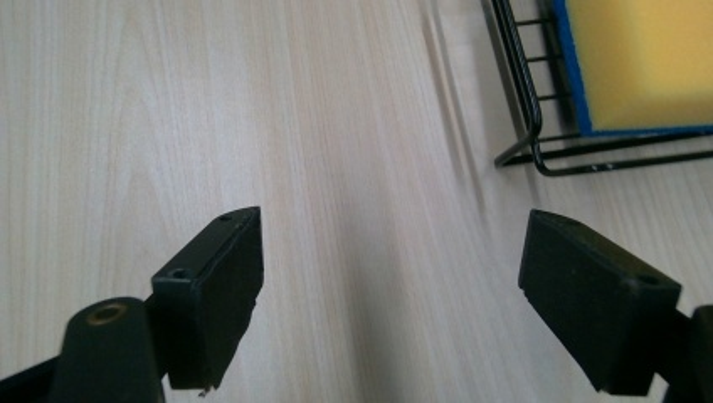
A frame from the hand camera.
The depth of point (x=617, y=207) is 7.1 inches.
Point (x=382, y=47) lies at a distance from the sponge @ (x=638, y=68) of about 4.4 inches.
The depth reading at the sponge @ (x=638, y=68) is 4.8 inches.
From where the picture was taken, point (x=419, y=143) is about 7.1 inches away.
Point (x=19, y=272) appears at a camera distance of 6.3 inches.
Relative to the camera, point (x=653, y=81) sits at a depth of 4.7 inches.
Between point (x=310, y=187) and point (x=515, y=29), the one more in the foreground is point (x=515, y=29).
